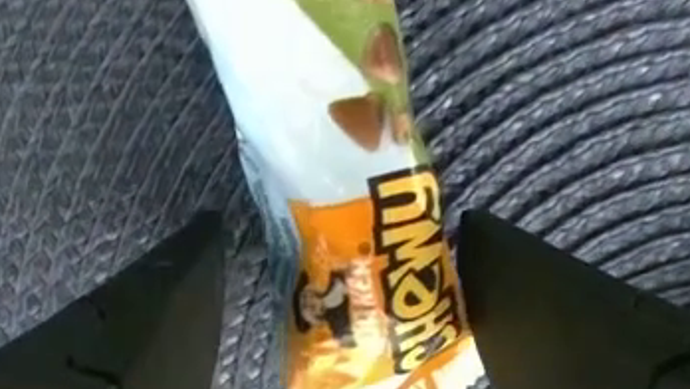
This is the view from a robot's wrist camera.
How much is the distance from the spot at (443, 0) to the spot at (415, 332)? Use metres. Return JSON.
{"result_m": 0.052}
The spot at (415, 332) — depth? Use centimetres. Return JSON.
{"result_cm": 9.9}
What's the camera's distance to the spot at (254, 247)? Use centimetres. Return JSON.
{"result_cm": 11.1}
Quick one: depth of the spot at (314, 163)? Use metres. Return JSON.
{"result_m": 0.090}
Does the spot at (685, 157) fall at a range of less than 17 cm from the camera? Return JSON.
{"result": true}
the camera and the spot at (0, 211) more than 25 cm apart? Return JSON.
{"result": false}
